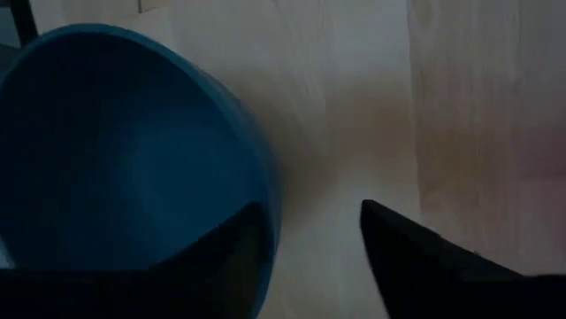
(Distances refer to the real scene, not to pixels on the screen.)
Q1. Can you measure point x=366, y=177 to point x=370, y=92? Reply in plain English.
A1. The segment joining point x=366, y=177 and point x=370, y=92 has a length of 4.4 cm.

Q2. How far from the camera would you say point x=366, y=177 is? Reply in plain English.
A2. The depth of point x=366, y=177 is 15.5 cm.

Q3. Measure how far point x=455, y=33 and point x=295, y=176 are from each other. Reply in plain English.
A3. The real-world distance between point x=455, y=33 and point x=295, y=176 is approximately 10.5 cm.

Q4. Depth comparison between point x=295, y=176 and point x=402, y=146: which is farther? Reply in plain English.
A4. Depth comparison of point x=295, y=176 and point x=402, y=146: the farther is point x=295, y=176.

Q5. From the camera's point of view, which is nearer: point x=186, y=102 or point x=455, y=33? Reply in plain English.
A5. When point x=186, y=102 and point x=455, y=33 are compared by distance to the camera, the closer is point x=455, y=33.

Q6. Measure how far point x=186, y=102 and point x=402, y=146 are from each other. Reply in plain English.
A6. distance from point x=186, y=102 to point x=402, y=146 is roughly 11.9 cm

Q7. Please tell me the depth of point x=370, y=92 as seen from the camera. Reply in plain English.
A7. Point x=370, y=92 sits 14.7 cm from the camera.

